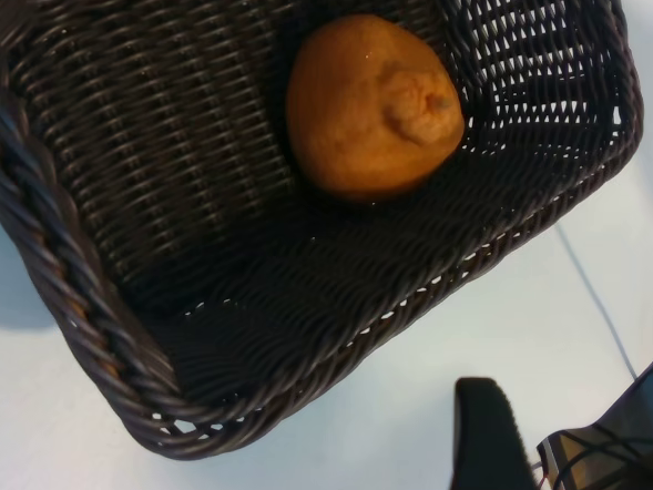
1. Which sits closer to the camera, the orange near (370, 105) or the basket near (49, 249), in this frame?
The basket, by the look of it.
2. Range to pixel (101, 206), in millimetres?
That's 230 mm.
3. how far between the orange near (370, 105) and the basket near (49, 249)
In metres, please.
Somewhere around 0.145 m.
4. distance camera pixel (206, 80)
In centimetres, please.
24.8 cm, roughly.
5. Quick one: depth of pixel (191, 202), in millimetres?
Pixel (191, 202) sits about 250 mm away.
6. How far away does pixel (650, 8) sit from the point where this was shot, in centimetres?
I'd estimate 45.2 cm.
